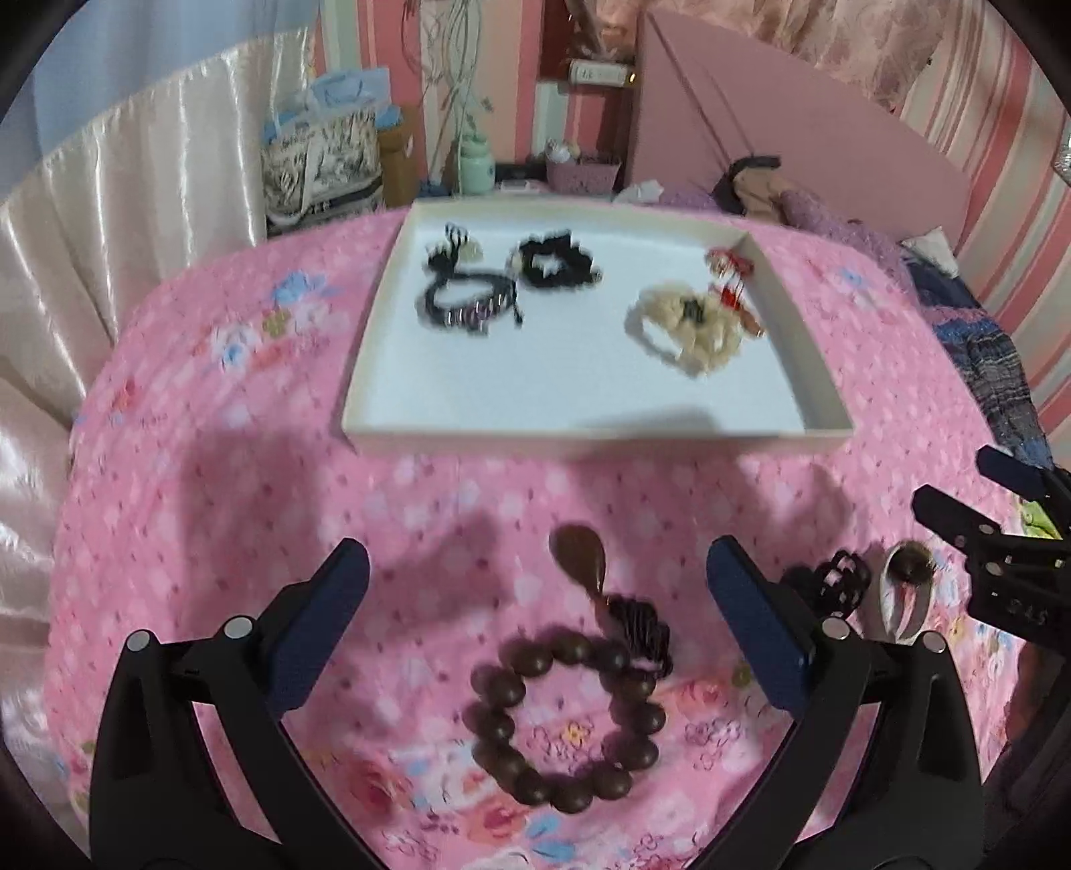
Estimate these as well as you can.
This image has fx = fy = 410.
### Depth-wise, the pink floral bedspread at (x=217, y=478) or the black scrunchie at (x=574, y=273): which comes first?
the pink floral bedspread

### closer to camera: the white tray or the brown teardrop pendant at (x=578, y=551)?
the brown teardrop pendant

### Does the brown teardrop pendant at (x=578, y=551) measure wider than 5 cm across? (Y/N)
N

